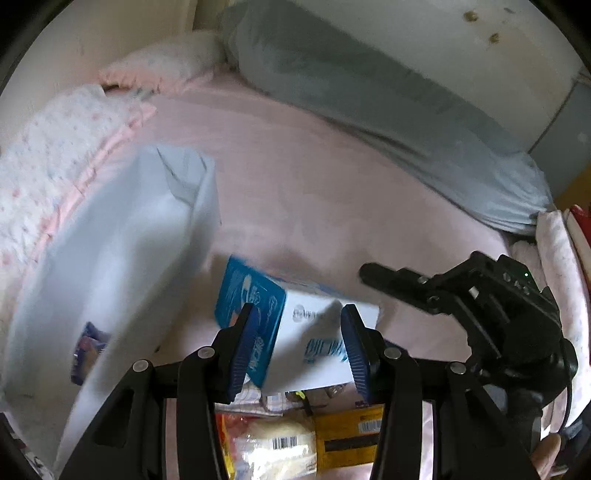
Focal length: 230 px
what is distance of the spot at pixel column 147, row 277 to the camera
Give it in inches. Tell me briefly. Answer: Estimated at 9.1 in.
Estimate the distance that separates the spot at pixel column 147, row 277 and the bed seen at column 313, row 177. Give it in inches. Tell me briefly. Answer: Straight line: 12.3 in.
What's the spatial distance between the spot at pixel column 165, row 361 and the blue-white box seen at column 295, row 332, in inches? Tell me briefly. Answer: approx 7.1 in
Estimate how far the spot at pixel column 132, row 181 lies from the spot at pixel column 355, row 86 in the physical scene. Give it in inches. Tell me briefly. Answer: 20.8 in or so.
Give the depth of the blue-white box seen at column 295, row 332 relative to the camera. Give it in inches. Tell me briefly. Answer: 4.6 in.
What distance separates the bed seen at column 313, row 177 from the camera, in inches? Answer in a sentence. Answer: That's 15.5 in.
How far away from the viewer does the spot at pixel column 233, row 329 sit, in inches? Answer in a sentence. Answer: The camera is 3.6 in from the spot at pixel column 233, row 329.
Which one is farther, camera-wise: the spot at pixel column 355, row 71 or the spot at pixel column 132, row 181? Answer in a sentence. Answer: The spot at pixel column 355, row 71 is further away.
